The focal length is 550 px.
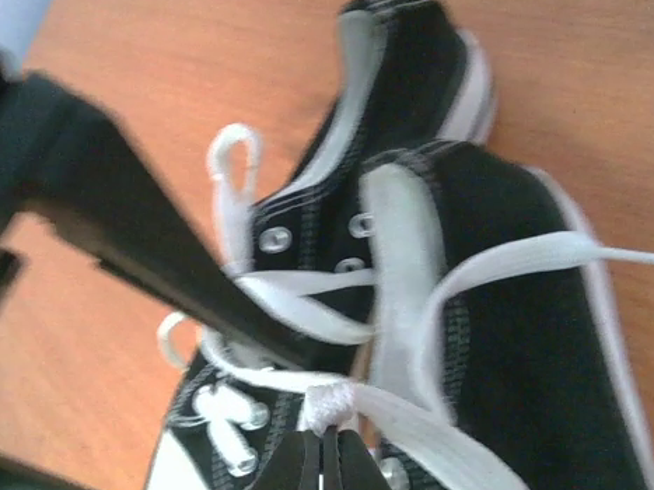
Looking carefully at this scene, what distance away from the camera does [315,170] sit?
214 millimetres

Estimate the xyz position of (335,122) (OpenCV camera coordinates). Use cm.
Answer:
(0.3, -4.8, 21.9)

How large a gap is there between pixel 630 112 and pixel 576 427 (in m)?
0.109

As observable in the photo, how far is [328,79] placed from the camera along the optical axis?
28.3 cm

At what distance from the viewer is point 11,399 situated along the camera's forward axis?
0.395 metres

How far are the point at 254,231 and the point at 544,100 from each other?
12.0cm

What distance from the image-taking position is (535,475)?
0.488 ft

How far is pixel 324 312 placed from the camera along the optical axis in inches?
7.21

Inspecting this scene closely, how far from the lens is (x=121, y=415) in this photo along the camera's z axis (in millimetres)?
312

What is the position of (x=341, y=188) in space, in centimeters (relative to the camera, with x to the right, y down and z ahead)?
(0.5, -2.1, 20.7)

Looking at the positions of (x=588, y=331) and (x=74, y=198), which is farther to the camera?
(x=588, y=331)

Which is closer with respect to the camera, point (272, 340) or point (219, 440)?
point (272, 340)

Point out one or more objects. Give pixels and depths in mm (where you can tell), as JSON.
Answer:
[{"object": "bunched white lace", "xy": [359, 403]}, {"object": "shoe", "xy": [538, 350], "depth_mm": 158}]

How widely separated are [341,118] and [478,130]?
5.1 centimetres

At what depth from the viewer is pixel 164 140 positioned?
361mm

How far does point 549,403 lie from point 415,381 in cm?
3.9

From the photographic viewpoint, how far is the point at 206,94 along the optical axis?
0.345 metres

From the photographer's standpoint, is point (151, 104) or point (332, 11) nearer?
point (332, 11)
